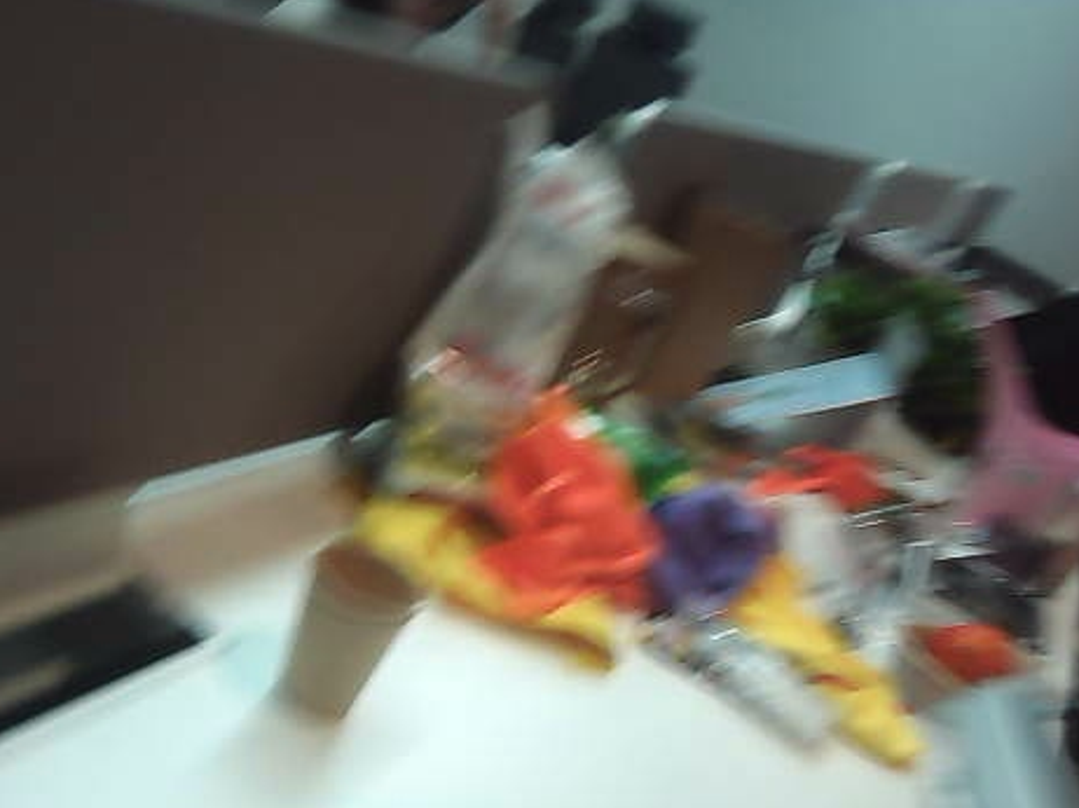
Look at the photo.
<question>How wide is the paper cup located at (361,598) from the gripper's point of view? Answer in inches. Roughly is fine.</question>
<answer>Around 2 inches across.</answer>
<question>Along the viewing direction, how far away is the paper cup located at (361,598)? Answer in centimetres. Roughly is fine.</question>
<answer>Looks like 64 centimetres.</answer>
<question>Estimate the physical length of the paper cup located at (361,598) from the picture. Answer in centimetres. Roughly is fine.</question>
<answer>Around 10 centimetres long.</answer>
